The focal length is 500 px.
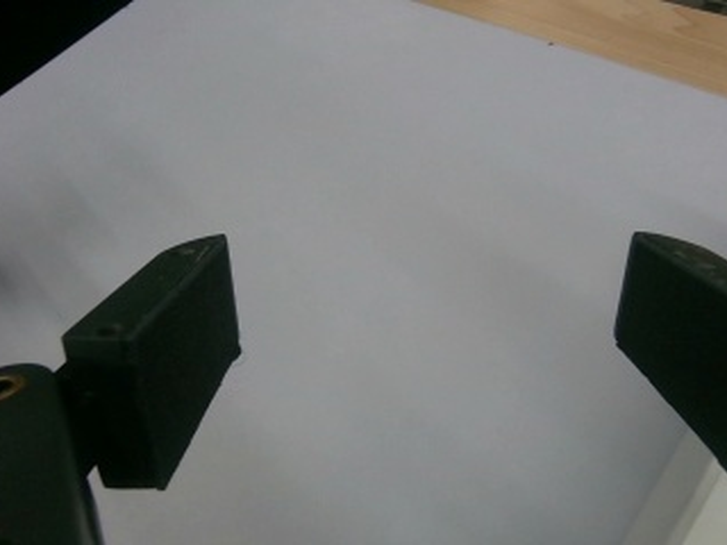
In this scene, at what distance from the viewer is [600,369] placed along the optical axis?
0.724 feet

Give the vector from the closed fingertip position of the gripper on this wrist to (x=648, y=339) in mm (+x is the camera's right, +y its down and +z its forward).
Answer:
(38, 6, -23)

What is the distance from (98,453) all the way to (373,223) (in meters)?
0.235

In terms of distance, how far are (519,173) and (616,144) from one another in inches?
2.35

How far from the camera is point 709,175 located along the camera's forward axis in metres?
0.255

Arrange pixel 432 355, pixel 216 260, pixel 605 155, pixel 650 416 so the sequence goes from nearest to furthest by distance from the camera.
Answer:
1. pixel 216 260
2. pixel 650 416
3. pixel 432 355
4. pixel 605 155

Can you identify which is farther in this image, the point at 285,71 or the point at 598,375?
the point at 285,71

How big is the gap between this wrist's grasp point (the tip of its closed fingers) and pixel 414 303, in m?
0.153

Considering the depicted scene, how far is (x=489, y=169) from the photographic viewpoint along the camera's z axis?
0.970 feet

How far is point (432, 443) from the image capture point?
0.736ft

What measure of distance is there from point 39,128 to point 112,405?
0.453 m

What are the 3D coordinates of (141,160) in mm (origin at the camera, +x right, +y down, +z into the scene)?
(-166, -85, 380)

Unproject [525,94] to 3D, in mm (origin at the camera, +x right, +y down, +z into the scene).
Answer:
(108, -118, 320)

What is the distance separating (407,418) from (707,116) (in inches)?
9.65

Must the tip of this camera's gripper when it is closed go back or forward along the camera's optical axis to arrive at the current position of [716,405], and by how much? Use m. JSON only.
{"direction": "back", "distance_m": 0.038}

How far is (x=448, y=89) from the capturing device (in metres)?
0.339

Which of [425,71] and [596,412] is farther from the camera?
[425,71]

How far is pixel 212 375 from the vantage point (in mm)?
88

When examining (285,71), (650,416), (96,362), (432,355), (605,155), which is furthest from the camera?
(285,71)

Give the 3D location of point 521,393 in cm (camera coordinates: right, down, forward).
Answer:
(7.3, 5.6, 22.5)

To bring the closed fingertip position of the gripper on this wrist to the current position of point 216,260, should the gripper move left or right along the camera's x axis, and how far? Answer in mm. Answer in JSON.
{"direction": "left", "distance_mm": 42}

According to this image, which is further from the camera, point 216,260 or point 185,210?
point 185,210

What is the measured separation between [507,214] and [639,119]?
0.103 m

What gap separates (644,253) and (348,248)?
21.3cm

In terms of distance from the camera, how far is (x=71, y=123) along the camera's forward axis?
0.422 m

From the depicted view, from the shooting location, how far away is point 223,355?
0.302 ft

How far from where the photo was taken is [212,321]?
88 mm
